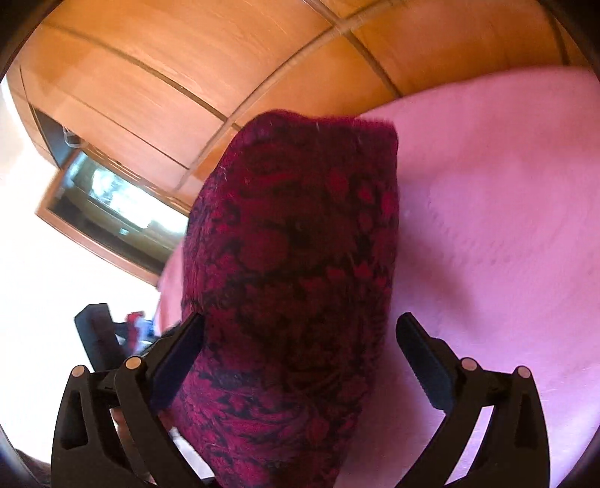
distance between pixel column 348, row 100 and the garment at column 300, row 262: 16 inches
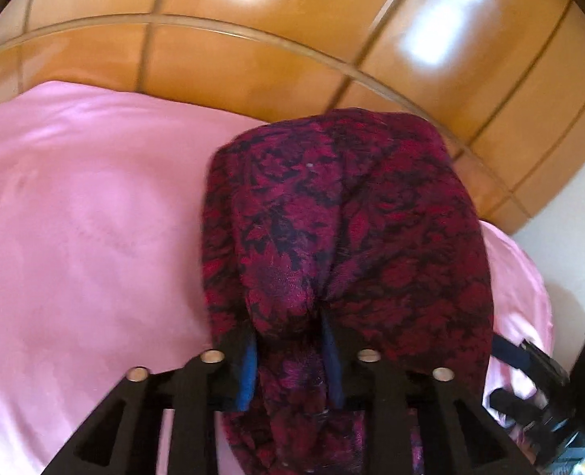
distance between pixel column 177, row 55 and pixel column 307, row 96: 10 inches
